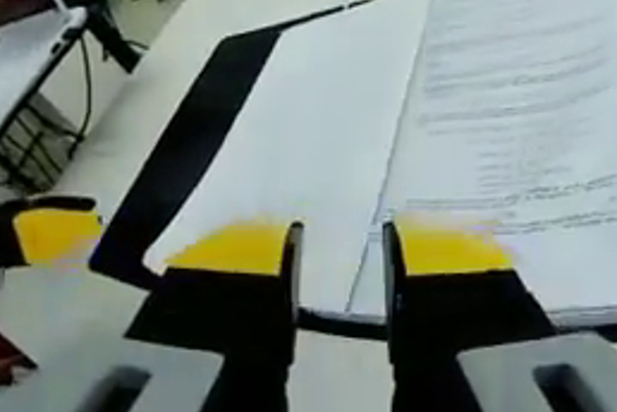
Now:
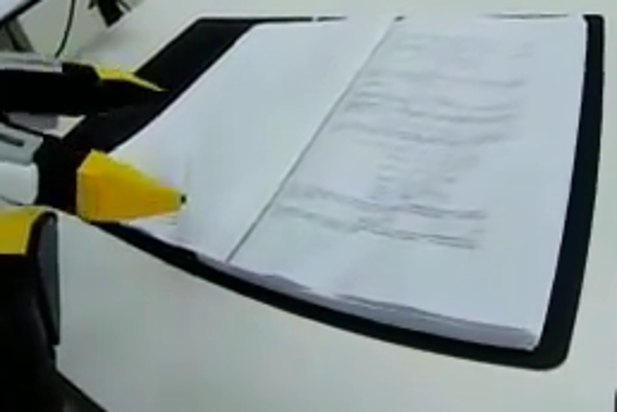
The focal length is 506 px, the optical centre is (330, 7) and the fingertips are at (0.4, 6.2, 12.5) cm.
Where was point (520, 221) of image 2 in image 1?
out of view
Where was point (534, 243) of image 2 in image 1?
out of view
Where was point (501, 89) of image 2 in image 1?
[578, 32]
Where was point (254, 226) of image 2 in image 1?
[363, 261]
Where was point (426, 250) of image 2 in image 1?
[563, 237]
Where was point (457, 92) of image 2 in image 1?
[533, 48]
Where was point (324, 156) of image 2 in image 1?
[415, 161]
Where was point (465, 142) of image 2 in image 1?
[562, 102]
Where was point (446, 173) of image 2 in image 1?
[556, 144]
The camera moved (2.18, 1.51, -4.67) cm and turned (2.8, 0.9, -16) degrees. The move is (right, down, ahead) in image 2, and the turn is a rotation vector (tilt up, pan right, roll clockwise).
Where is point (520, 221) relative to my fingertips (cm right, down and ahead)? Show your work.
Match in image 1: out of view, so can't triangulate
Depth by eye: about 24.6 cm
Right of the camera: about 10.4 cm
Down from the camera: about 11.7 cm
From the fingertips = (right, down, depth) - fingertips = (10.4, 11.7, 24.6) - (0.4, 6.2, 12.5) = (10.0, 5.5, 12.1) cm
Between the fingers? no
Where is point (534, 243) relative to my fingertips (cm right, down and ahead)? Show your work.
Match in image 1: out of view, so can't triangulate
Depth by eye: about 23.1 cm
Right of the camera: about 10.8 cm
Down from the camera: about 12.5 cm
From the fingertips = (right, down, depth) - fingertips = (10.8, 12.5, 23.1) - (0.4, 6.2, 12.5) = (10.4, 6.3, 10.6) cm
Between the fingers? no
